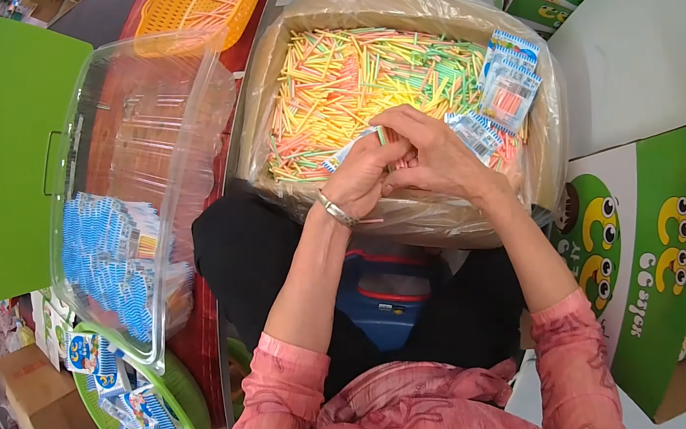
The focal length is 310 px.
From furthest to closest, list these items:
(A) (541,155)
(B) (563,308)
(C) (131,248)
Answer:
(C) (131,248) → (A) (541,155) → (B) (563,308)

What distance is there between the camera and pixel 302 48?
418 mm

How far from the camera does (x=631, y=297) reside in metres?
0.222

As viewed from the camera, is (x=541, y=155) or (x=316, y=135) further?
(x=316, y=135)

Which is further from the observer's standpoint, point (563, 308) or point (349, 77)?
point (349, 77)

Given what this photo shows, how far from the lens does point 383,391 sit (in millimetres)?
340

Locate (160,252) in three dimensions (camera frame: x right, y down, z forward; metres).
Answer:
(-0.215, 0.039, 0.311)

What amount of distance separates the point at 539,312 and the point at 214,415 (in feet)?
1.936

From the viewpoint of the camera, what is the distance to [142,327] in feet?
1.129

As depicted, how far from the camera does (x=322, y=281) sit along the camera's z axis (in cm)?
32.6

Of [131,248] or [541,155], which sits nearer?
[541,155]

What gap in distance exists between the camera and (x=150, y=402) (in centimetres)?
31.3

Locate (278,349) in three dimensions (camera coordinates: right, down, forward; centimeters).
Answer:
(-7.2, 14.3, 30.2)

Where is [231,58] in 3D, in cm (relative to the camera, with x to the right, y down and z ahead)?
(-18.1, -25.1, 42.1)

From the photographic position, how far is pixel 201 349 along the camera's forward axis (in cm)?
45.2

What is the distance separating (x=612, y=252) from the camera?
273 millimetres

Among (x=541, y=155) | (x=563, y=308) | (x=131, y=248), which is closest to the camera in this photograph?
(x=563, y=308)

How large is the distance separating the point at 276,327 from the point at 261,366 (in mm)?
48

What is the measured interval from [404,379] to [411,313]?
0.703ft

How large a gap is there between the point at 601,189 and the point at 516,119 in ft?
0.537

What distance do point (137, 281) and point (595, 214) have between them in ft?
2.139

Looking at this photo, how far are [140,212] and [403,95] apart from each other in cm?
46.6

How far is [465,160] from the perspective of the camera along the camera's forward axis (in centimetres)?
30.6
